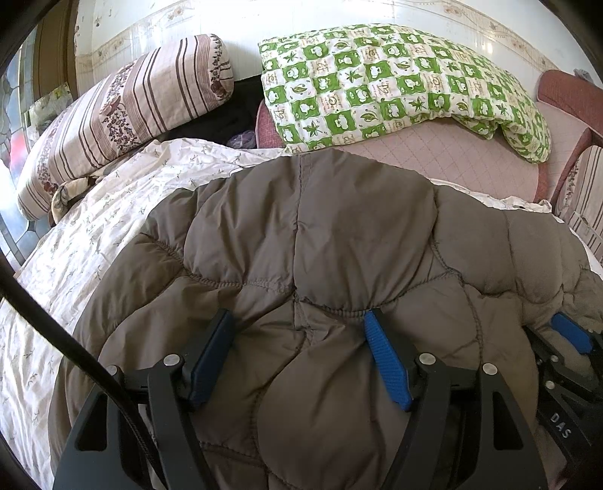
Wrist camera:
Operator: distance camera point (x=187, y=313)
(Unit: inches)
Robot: 4.0 inches
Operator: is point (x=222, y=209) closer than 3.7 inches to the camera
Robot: no
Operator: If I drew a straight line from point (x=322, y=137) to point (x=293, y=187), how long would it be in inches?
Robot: 11.2 inches
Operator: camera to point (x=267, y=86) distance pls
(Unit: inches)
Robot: 13.5 inches
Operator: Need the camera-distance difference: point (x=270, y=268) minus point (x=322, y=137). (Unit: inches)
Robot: -9.4 inches
